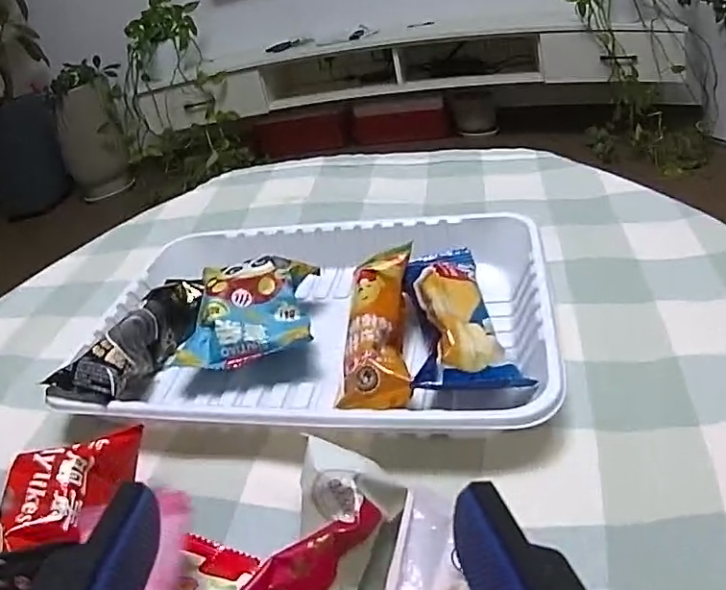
Report the depth value at pixel (601, 199). A rough figure will do.
Answer: Depth: 0.5 m.
Please give distance of pixel (721, 498) from pixel (19, 32). A rough figure will do.
Answer: ~3.0 m
how far pixel (350, 15) from pixel (436, 99)
A rough figure will do.
Answer: About 0.5 m.
Between pixel (578, 324) and pixel (601, 199), how far is it? A rough figure will do.
Answer: Just about 0.2 m.
Is it pixel (721, 498) or pixel (322, 32) that's farther from the camera?
Answer: Pixel (322, 32) lies farther out.
